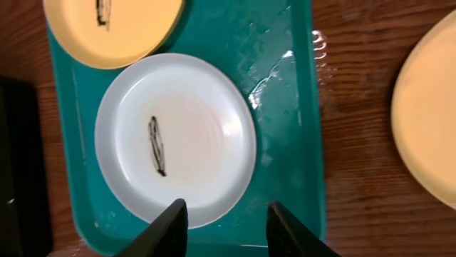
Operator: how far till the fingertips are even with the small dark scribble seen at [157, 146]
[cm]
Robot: The small dark scribble seen at [157, 146] is 16.2 cm ahead.
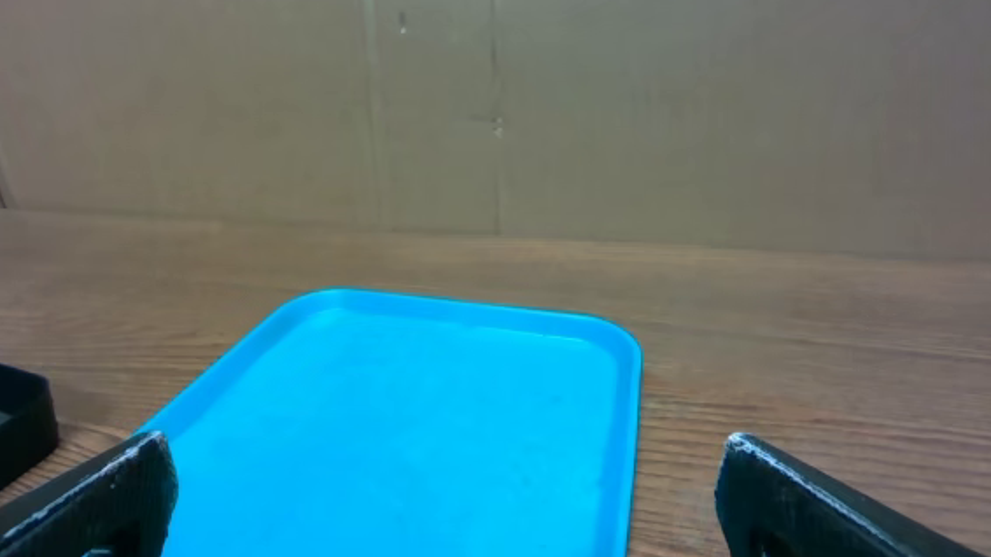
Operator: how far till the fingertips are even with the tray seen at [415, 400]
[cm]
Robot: The tray seen at [415, 400] is 24.2 cm ahead.
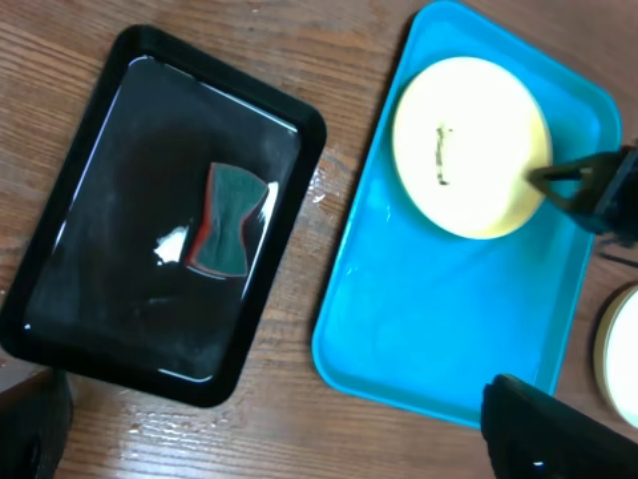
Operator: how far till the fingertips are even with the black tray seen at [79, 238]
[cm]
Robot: The black tray seen at [79, 238] is 24.7 cm ahead.
